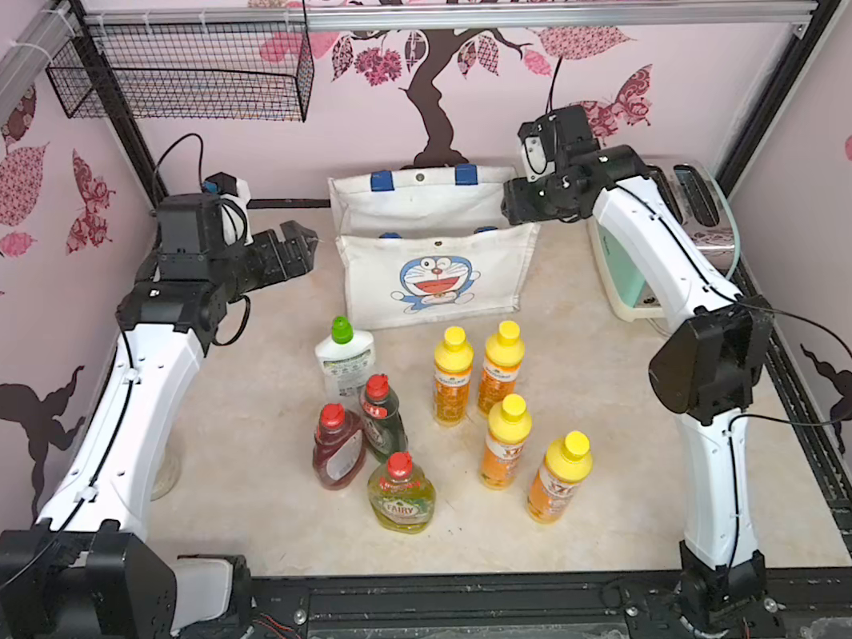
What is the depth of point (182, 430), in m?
0.916
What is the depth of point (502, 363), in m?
0.775
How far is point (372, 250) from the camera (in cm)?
87.7
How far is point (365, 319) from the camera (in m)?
1.043
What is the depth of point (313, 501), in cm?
85.4
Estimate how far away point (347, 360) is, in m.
0.859
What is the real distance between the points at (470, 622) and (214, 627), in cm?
32.0
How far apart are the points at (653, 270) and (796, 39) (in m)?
0.664
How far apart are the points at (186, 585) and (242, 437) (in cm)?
36.6
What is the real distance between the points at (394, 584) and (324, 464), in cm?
19.1
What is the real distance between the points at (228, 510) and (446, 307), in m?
0.473
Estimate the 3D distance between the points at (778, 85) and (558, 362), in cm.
63.5
